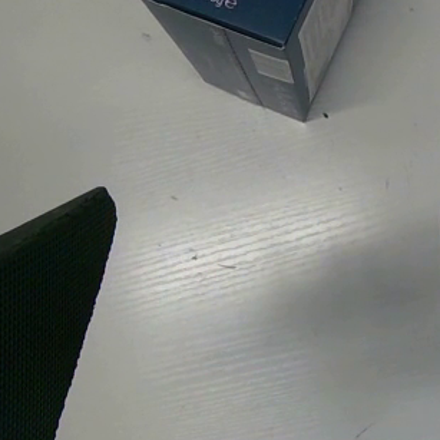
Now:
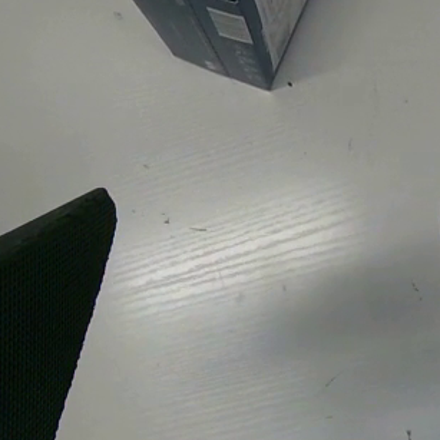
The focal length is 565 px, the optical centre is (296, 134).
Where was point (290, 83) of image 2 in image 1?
[326, 115]
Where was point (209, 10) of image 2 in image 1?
[251, 51]
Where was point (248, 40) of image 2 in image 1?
[289, 80]
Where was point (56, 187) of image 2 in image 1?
hidden
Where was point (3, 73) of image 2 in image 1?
[27, 95]
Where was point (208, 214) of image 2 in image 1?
[238, 251]
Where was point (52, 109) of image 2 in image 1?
[77, 134]
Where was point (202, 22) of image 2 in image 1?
[241, 60]
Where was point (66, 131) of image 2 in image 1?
[91, 158]
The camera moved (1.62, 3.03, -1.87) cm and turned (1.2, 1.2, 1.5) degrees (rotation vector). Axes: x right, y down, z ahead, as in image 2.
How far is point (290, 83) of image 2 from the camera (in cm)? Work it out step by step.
Match in image 1: (326, 115)
Lens distortion: small
With the camera's turn undone = (326, 115) rotated by (-1.2, -1.2, -1.5) degrees = (314, 126)
Parallax in y = 126 − 83 = 43 px
Pixels from centre = 126 − 134 = -8 px
Depth = (focal length × move down − pixels from centre × move ahead) ÷ parallax = (565 × 3.03 − (-8) × (-1.87)) ÷ 43 = (1711.95 − 14.96) ÷ 43 = 1696.99 ÷ 43 = 39.5 cm
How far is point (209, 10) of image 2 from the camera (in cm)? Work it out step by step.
Match in image 1: (251, 51)
Lens distortion: small
With the camera's turn undone = (251, 51) rotated by (-1.2, -1.2, -1.5) degrees = (237, 64)
Parallax in y = 64 − 10 = 54 px
Pixels from centre = 64 − 134 = -70 px
Depth = (focal length × move down − pixels from centre × move ahead) ÷ parallax = (565 × 3.03 − (-70) × (-1.87)) ÷ 54 = (1711.95 − 130.9) ÷ 54 = 1581.05 ÷ 54 = 29.3 cm
